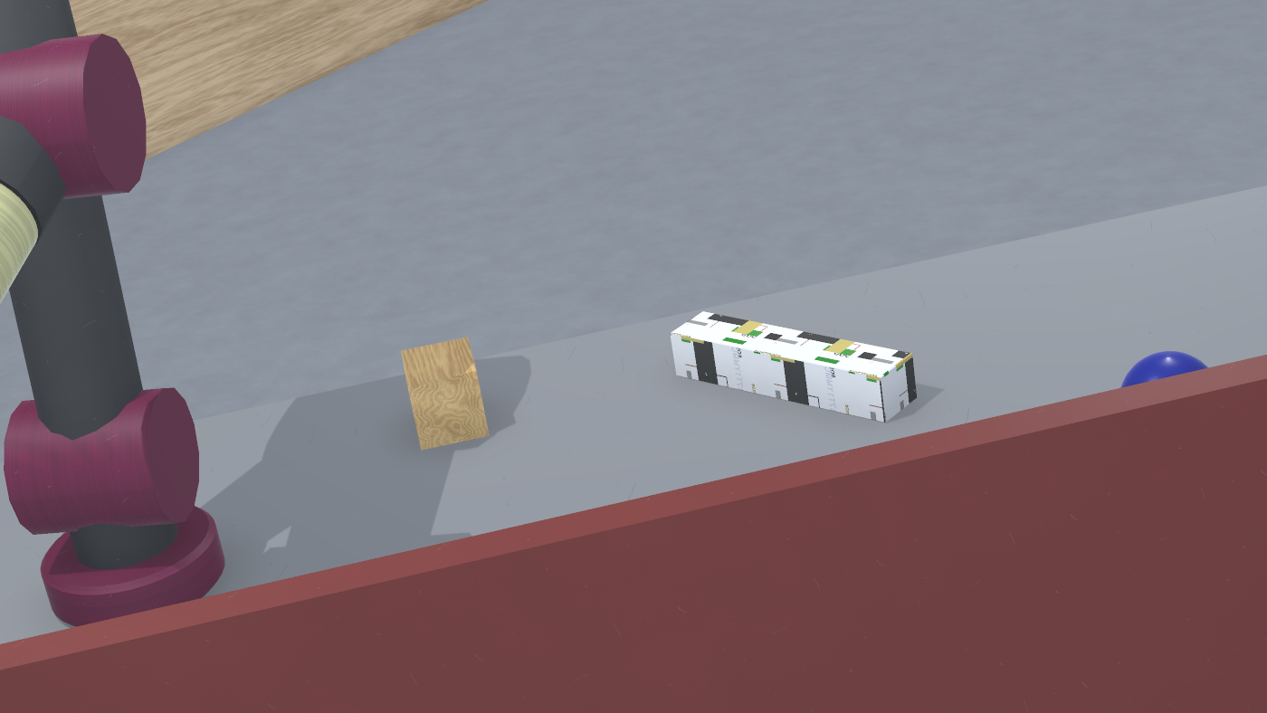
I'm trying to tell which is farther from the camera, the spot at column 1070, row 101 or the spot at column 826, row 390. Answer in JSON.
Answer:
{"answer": "spot at column 1070, row 101"}
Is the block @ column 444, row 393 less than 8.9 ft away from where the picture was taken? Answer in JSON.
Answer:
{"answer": true}
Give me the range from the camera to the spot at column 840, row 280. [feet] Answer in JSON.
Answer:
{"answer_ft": 5.8}
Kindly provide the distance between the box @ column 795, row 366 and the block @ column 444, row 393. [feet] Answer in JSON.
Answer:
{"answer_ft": 0.9}
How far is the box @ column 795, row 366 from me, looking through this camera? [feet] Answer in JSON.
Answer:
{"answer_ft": 5.1}
